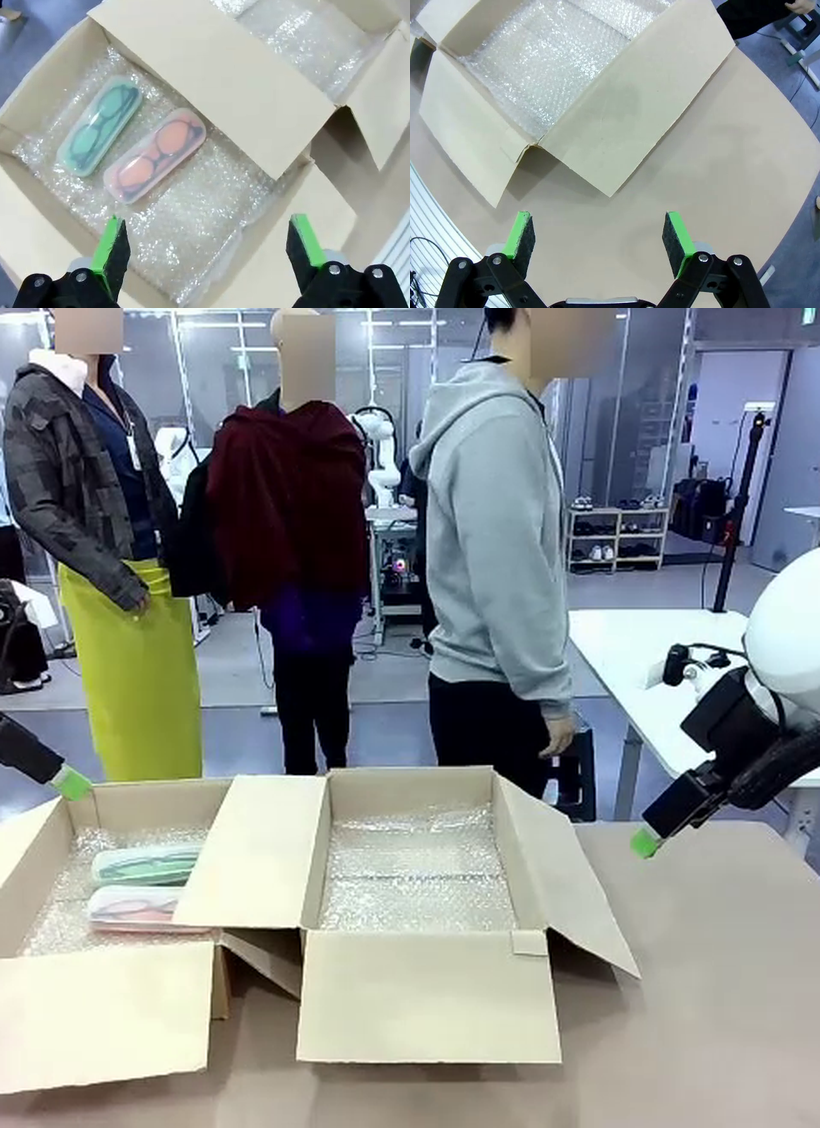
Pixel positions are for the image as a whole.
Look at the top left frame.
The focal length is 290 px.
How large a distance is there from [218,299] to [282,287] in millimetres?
77

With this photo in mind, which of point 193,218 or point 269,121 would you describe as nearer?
point 269,121

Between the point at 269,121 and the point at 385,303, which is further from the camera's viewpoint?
the point at 269,121

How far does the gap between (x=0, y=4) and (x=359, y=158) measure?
81.14 inches

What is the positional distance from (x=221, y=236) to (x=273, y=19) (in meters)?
0.376

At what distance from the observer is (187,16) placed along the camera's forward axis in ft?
1.193

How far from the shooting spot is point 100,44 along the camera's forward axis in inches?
17.23

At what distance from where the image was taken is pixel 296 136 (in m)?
0.333

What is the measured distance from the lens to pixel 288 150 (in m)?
0.335

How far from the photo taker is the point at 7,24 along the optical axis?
1511 mm

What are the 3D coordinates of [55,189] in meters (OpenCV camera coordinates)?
(-0.235, 0.059, 0.411)

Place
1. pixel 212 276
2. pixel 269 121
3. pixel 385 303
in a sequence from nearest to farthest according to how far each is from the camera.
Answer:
pixel 385 303 < pixel 269 121 < pixel 212 276

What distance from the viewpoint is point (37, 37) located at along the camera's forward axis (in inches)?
58.38

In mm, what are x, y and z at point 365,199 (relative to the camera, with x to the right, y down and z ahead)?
(263, 76, 415)

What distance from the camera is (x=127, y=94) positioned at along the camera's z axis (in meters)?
0.420

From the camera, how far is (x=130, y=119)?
1.420 ft

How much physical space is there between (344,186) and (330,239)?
11.9 cm
